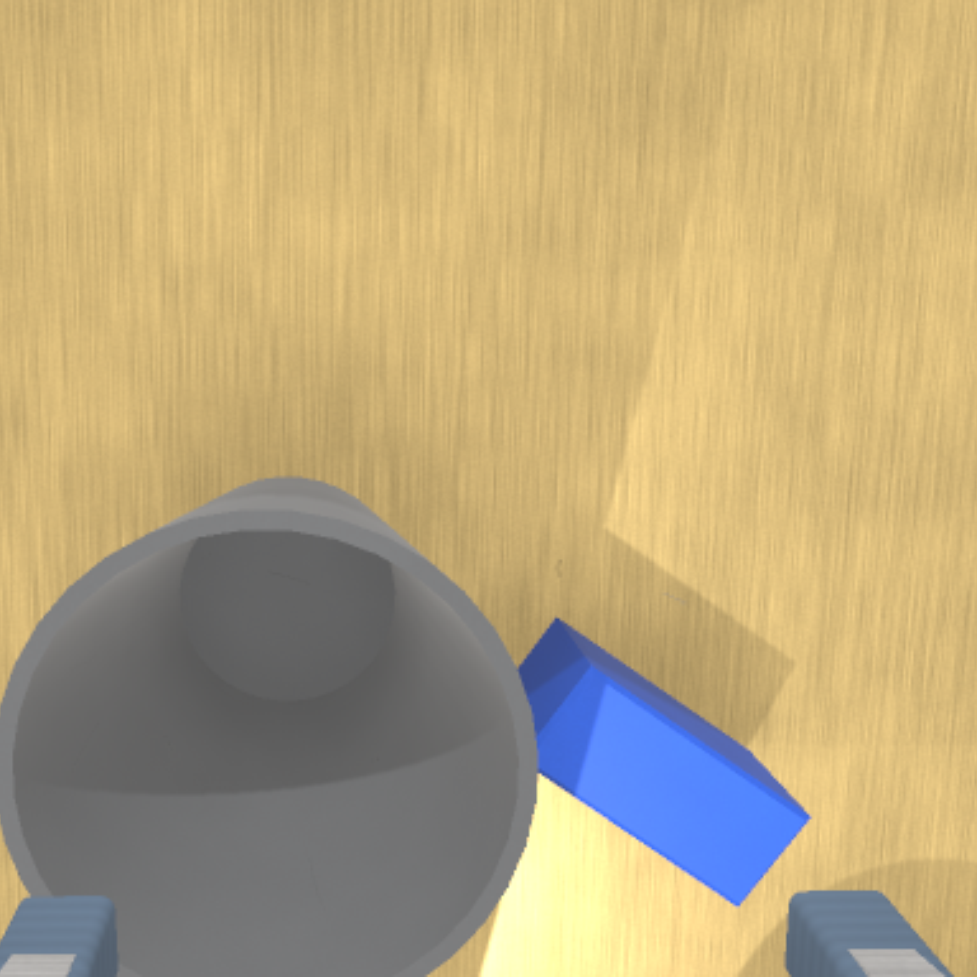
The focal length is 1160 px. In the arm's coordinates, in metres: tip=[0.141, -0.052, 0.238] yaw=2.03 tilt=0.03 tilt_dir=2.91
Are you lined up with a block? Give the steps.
Block: pixel (655, 764)
Spot straight below the gripper: (379, 575)
Gap right in the picture ≈ 0.058 m
Gap up in the picture ≈ -0.034 m
Picture right, in the arm's axes = (cos(yaw), sin(yaw)) = (cos(2.03), sin(2.03)) = (-0.443, 0.896)
Picture up, in the arm's axes = (-sin(yaw), cos(yaw)) = (-0.896, -0.443)
Move = gap right * picture right + gap up * picture up = 0.058 * (-0.443, 0.896) + (-0.034) * (-0.896, -0.443) = (0.005, 0.067) m
Goal = tip + move = (0.141, -0.052) + (0.005, 0.067) = (0.146, 0.015) m
Length of the move = sqrt(0.005^2 + 0.067^2) = 0.067 m
Lined up (within 0.02 m)? 0.067 >= 0.02, so no
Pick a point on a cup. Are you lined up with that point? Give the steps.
Cup: pixel (270, 746)
Spot straight below the gripper: (379, 575)
Gap right in the picture ≈ -0.026 m
Gap up in the picture ≈ -0.034 m
Picture right, in the arm's axes = (cos(yaw), sin(yaw)) = (cos(2.03), sin(2.03)) = (-0.443, 0.896)
Picture up, in the arm's axes = (-sin(yaw), cos(yaw)) = (-0.896, -0.443)
Move = gap right * picture right + gap up * picture up = -0.026 * (-0.443, 0.896) + (-0.034) * (-0.896, -0.443) = (0.042, -0.008) m
Goal = tip + move = (0.141, -0.052) + (0.042, -0.008) = (0.183, -0.060) m
Length of the move = sqrt(0.042^2 + (-0.008)^2) = 0.043 m
Lined up (within 0.02 m)? 0.043 >= 0.02, so no
